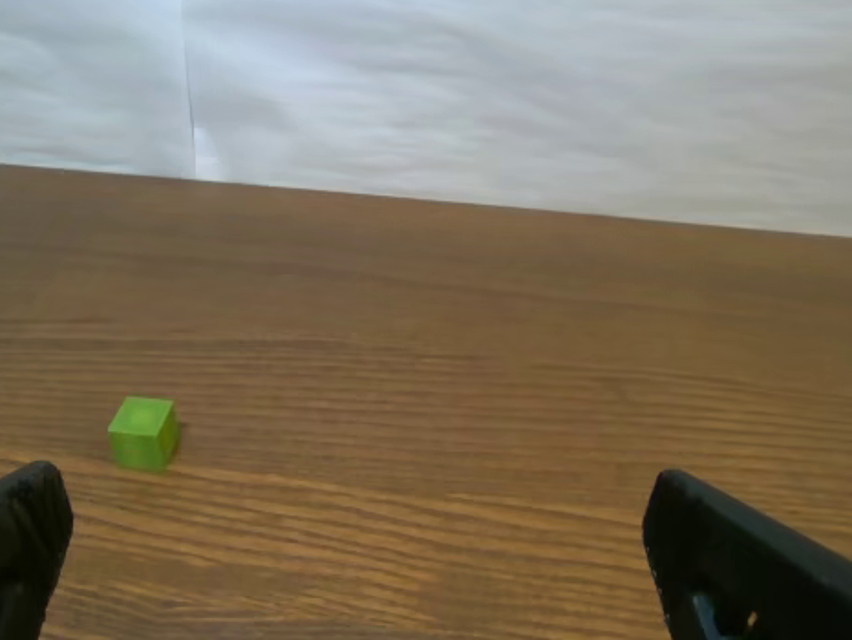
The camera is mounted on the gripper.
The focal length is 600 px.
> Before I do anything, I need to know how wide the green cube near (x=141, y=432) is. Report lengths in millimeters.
36 mm
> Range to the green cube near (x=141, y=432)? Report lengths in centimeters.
30.7 cm
